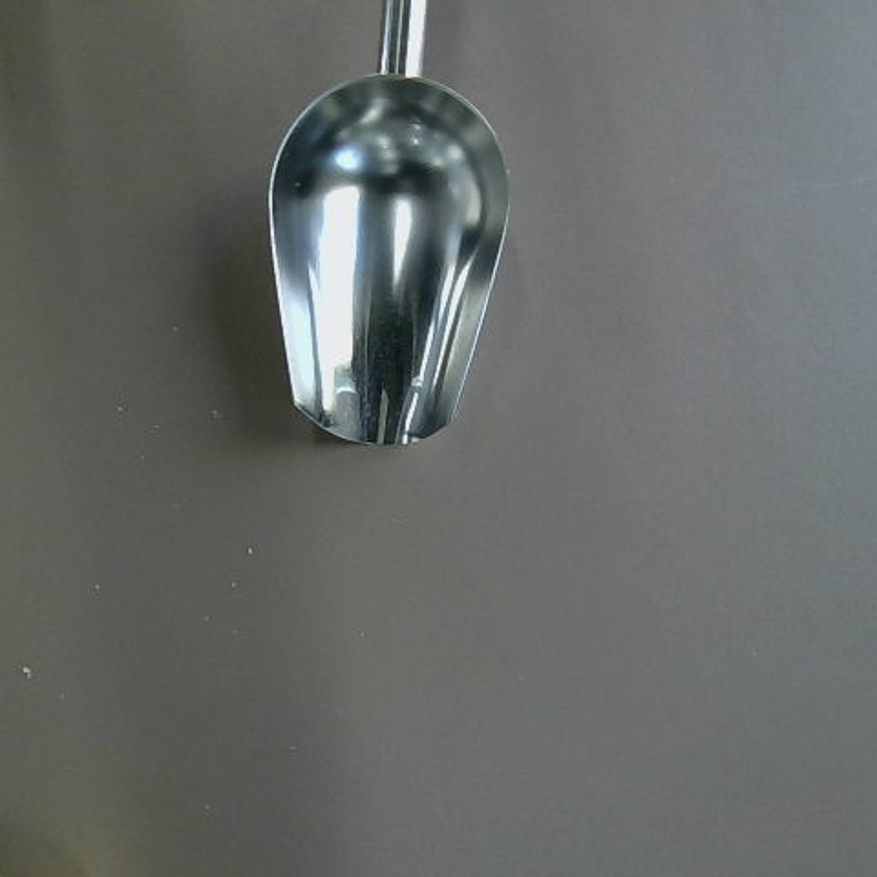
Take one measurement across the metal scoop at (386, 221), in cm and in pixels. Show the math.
Actual span ≈ 9.5 cm
Endpoints: (271, 221), (505, 221)
Span in pixels = 505 - 271 = 234 px
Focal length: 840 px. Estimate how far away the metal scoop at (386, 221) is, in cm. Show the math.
Depth = focal length × actual span / span in pixels = 840 × 9.5 / 234 = 34.1 cm
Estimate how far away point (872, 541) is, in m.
0.355
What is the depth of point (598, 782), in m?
0.355
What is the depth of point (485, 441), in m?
0.369
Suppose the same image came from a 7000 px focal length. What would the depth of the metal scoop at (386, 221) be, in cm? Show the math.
Depth = focal length × actual span / span in pixels = 7000 × 9.5 / 234 = 284.2 cm
